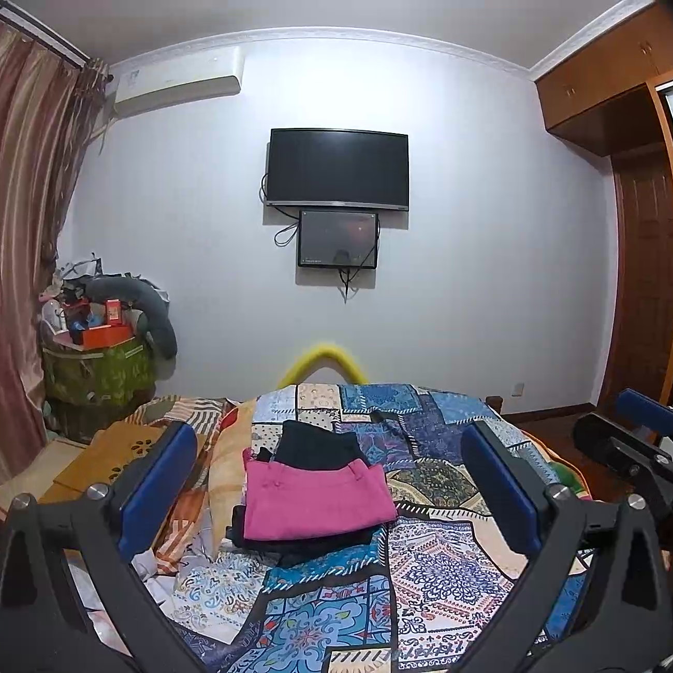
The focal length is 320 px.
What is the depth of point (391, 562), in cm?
35.2
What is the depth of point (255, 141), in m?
1.483
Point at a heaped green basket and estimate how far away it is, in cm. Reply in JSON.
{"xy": [100, 373], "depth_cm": 123.0}
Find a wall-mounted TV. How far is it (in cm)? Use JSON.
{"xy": [338, 169], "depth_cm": 147.1}
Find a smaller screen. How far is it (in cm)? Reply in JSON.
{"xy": [338, 239], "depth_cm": 153.4}
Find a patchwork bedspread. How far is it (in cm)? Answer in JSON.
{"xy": [431, 570], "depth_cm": 32.0}
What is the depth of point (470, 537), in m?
0.421
